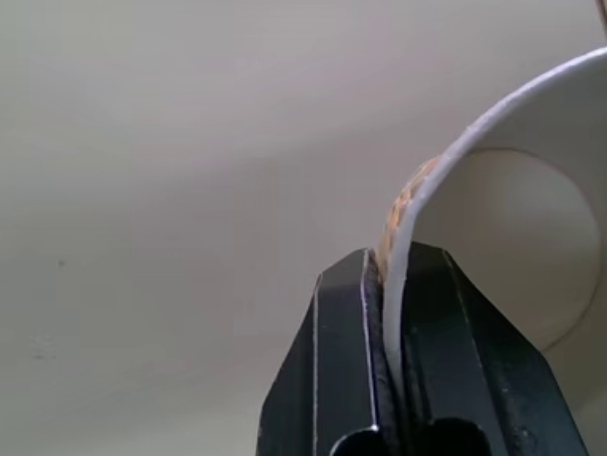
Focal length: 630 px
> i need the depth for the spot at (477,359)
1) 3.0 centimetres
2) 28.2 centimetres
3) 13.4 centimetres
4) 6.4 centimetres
4)
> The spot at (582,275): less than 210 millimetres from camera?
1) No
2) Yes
2)
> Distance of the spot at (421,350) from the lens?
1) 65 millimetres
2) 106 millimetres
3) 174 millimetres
1)
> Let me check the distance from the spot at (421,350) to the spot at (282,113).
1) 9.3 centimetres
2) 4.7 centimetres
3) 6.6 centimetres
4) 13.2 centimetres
4)
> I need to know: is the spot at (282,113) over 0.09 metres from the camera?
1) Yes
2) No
1)
